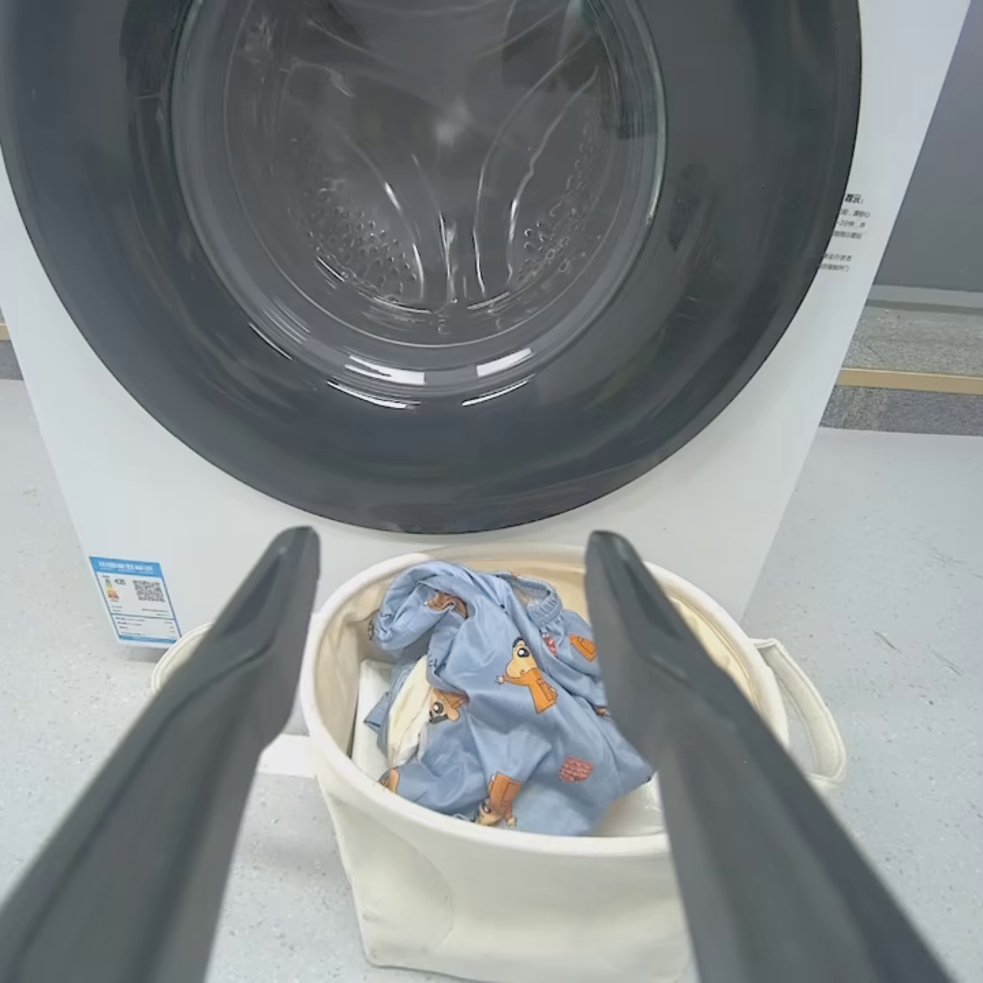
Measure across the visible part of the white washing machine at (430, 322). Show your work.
Actual size ≈ 60.4 cm
Edges: (8, 322), (855, 322)
Size in pixels = 855 - 8 = 847 px
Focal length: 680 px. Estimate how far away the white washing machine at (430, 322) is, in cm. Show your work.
Depth = focal length · actual size / size in pixels = 680 · 60.4 / 847 = 48.5 cm
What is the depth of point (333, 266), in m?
0.486
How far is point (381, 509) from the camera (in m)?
0.511
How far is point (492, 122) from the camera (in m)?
0.424
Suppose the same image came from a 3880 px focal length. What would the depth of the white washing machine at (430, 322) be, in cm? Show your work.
Depth = focal length · actual size / size in pixels = 3880 · 60.4 / 847 = 276.7 cm
